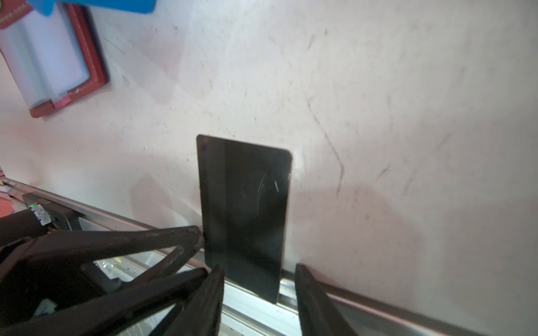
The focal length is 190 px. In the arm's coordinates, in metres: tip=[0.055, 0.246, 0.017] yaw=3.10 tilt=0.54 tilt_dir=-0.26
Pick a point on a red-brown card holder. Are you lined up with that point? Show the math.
Red-brown card holder: at (96, 57)
Going straight down, the gripper lands at: (265, 260)
Offset right in the picture ~ -0.118 m
Offset up in the picture ~ 0.099 m
Picture right, in the arm's axes = (cos(yaw), sin(yaw)) = (cos(3.10), sin(3.10)) = (-0.999, 0.042)
Picture up, in the arm's axes = (-sin(yaw), cos(yaw)) = (-0.042, -0.999)
Move = offset right * picture right + offset up * picture up = -0.118 * (-0.999, 0.042) + 0.099 * (-0.042, -0.999) = (0.114, -0.104) m
Goal = tip + move = (0.055, 0.246) + (0.114, -0.104) = (0.169, 0.142) m
Distance to move = sqrt(0.114**2 + (-0.104)**2) = 0.154 m
Lined up (within 0.02 m)? 0.154 >= 0.02, so no
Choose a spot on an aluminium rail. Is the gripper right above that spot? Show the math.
Aluminium rail: at (349, 294)
Going straight down, the gripper lands at: (265, 260)
Offset right in the picture ~ 0.041 m
Offset up in the picture ~ 0.001 m
Picture right, in the arm's axes = (cos(yaw), sin(yaw)) = (cos(3.10), sin(3.10)) = (-0.999, 0.042)
Picture up, in the arm's axes = (-sin(yaw), cos(yaw)) = (-0.042, -0.999)
Move = offset right * picture right + offset up * picture up = 0.041 * (-0.999, 0.042) + 0.001 * (-0.042, -0.999) = (-0.041, 0.001) m
Goal = tip + move = (0.055, 0.246) + (-0.041, 0.001) = (0.014, 0.247) m
Distance to move = sqrt((-0.041)**2 + 0.001**2) = 0.041 m
Lined up (within 0.02 m)? 0.041 >= 0.02, so no
